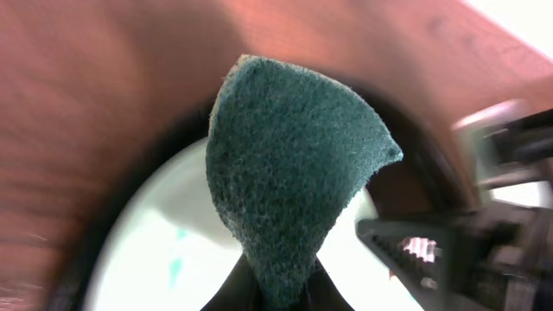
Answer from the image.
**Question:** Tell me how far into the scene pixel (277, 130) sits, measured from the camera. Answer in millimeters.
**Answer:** 72 millimeters.

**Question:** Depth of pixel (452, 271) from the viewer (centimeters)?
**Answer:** 15.0 centimeters.

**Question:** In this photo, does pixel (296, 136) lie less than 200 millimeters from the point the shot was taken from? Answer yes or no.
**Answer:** Yes.

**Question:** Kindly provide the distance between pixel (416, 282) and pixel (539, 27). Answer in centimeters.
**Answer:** 57.0 centimeters.

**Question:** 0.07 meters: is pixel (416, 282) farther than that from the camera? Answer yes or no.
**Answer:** Yes.

